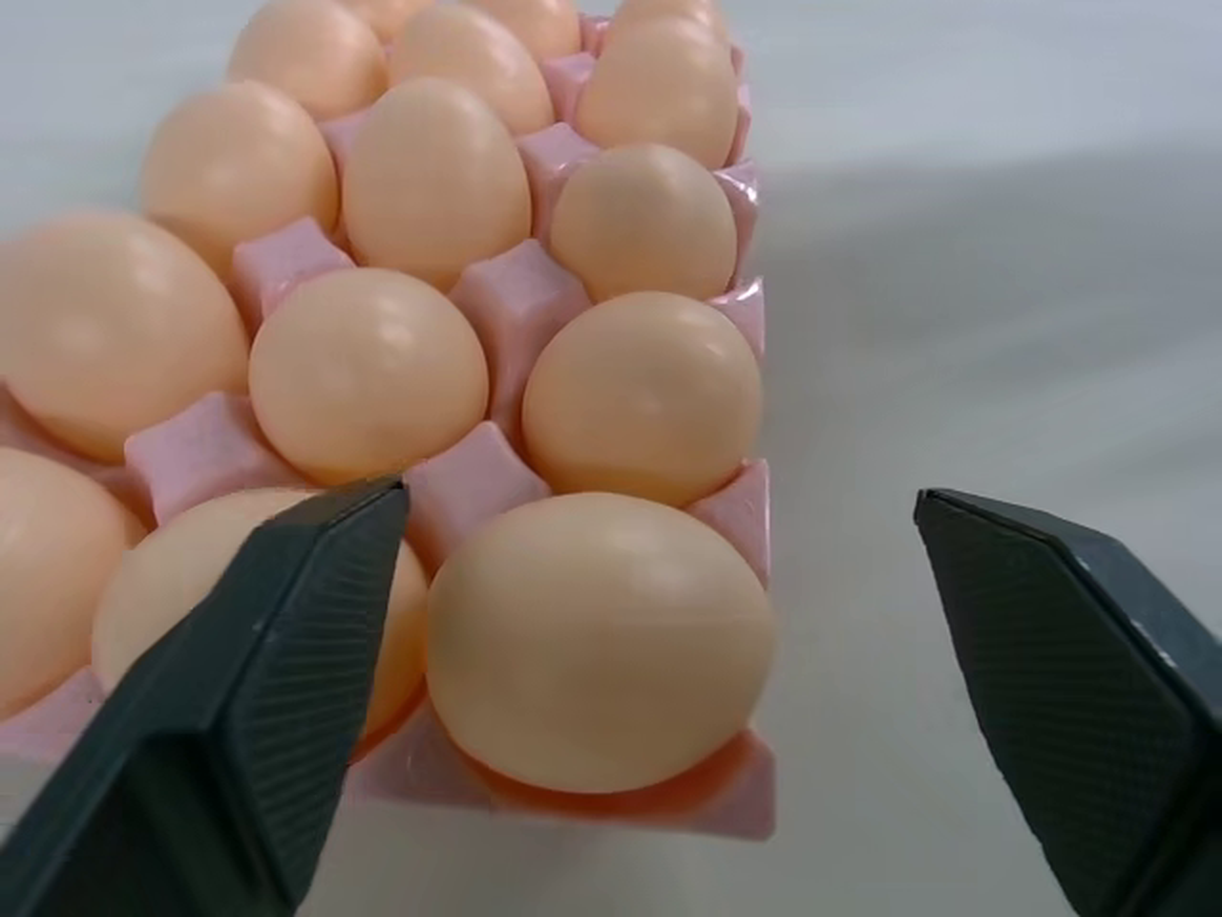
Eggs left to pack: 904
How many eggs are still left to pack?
904 eggs
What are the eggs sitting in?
A pink tray
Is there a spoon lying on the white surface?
No, there is no spoon in view.
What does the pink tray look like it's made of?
Shiny plastic
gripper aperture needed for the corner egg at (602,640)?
4.4 cm
